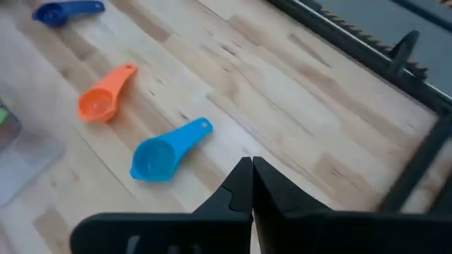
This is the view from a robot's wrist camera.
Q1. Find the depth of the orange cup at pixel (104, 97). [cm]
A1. It's about 39.3 cm away.

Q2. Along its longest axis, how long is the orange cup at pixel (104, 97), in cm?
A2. 12.2 cm or so.

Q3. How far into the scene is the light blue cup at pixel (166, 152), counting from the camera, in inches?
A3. Around 13.4 in.

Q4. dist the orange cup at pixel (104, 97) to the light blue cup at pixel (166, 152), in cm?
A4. About 16.0 cm.

